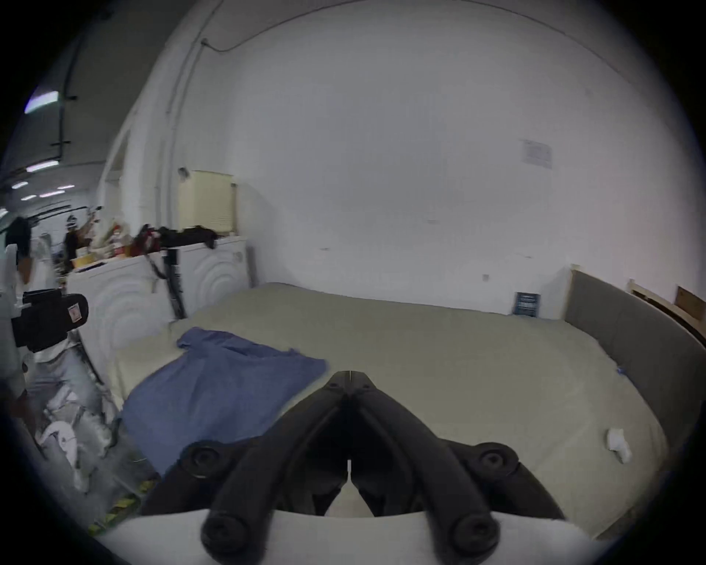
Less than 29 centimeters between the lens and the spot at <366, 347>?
no

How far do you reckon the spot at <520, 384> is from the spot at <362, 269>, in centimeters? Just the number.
102.4

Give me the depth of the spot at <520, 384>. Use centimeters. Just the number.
46.0

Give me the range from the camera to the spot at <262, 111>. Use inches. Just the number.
47.4

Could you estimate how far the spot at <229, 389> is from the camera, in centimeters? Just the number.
46.0

